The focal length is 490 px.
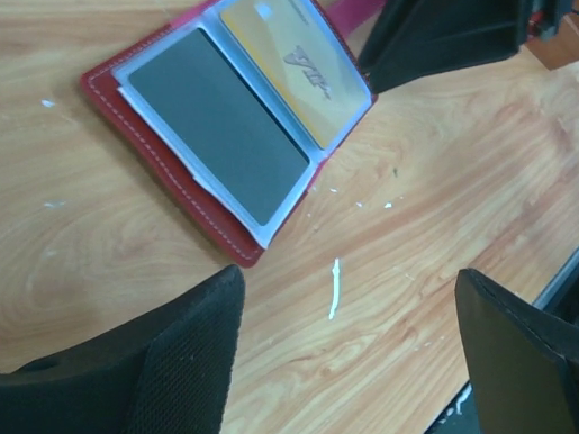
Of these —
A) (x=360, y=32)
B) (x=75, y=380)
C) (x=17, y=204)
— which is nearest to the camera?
(x=75, y=380)

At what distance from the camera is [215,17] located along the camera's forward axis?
0.241m

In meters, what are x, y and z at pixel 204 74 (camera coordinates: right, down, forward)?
(-0.038, -0.066, 0.230)

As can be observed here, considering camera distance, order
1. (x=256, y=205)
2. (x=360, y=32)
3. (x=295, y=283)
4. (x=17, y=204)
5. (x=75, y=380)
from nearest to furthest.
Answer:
(x=75, y=380) < (x=17, y=204) < (x=256, y=205) < (x=295, y=283) < (x=360, y=32)

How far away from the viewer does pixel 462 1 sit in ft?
0.699

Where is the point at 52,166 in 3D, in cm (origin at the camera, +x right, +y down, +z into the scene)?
(-8.9, -1.9, 19.7)

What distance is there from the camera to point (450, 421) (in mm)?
310

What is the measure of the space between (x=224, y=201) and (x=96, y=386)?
154 millimetres

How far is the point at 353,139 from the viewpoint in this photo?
0.984 ft

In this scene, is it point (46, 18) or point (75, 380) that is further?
point (46, 18)

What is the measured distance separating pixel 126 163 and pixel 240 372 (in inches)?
4.15

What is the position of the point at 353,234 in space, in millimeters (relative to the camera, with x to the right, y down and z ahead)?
(39, 10, 286)

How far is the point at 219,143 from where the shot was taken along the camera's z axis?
22.8cm

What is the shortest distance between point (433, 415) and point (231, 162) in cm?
20.5

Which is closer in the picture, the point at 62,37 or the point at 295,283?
the point at 62,37

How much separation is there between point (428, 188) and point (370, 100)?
0.276ft

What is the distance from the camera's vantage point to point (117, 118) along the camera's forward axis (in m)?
0.203

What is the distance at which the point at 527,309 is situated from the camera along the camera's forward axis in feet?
0.329

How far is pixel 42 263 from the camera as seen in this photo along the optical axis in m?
0.189

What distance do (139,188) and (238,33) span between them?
0.301 ft

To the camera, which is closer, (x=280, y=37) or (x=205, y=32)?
(x=205, y=32)

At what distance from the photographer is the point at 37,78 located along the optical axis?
199mm

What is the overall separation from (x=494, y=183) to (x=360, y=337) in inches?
8.02
